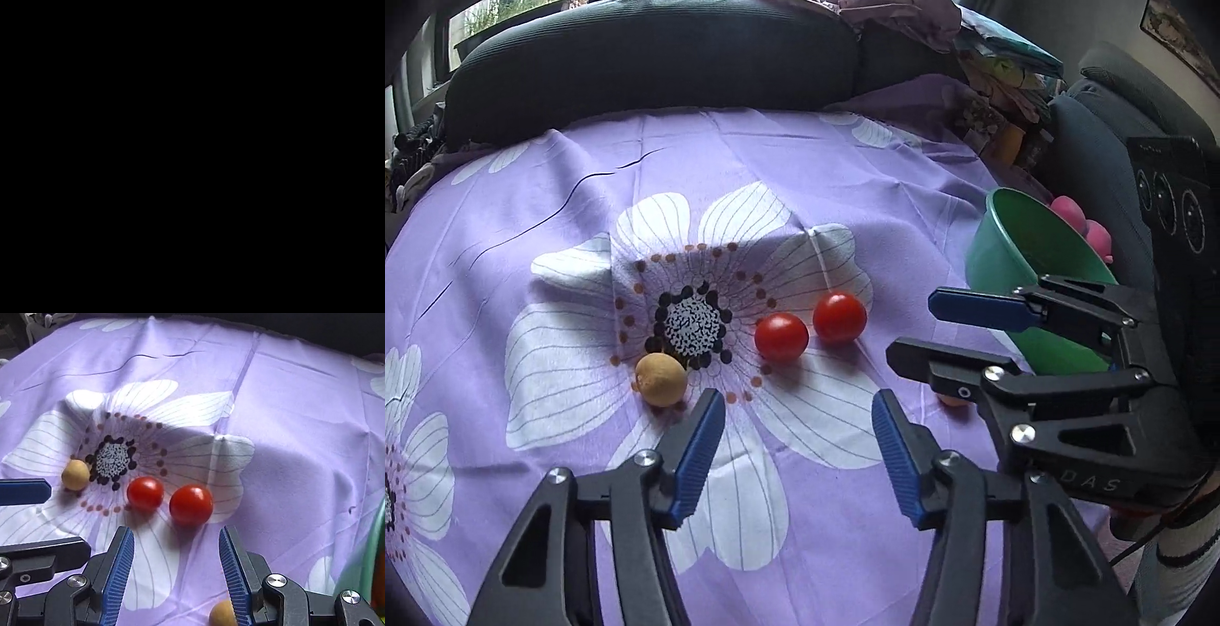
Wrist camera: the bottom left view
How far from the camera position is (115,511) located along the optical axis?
0.671 ft

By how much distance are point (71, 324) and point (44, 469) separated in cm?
48.8

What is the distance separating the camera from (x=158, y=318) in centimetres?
48.0

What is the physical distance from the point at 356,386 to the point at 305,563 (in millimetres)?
288

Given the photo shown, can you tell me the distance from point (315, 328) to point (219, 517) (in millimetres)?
432

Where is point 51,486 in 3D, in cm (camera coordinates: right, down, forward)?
(-13.1, 1.6, 21.5)

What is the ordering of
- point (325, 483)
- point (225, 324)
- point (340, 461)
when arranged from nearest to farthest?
1. point (325, 483)
2. point (340, 461)
3. point (225, 324)

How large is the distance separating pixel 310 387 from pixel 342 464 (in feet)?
0.428

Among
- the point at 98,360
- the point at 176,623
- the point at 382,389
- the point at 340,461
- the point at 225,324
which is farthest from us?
the point at 225,324

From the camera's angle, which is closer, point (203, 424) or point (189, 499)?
point (189, 499)

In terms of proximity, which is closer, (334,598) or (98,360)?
(334,598)

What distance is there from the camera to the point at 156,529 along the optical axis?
0.195 meters

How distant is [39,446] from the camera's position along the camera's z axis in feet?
0.739

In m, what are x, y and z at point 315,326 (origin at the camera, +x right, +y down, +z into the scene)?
(0.242, -0.274, 0.400)

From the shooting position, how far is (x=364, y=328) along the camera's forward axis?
0.361m

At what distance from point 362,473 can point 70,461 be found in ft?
0.893

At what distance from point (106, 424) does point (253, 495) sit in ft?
0.493

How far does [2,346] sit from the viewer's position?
5.055 feet

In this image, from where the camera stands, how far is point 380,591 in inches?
4.80

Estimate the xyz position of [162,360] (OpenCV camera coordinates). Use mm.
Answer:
(-41, -155, 342)

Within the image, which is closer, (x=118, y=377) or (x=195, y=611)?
(x=195, y=611)

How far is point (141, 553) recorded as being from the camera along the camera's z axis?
181 millimetres

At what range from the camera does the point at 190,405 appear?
0.812 feet
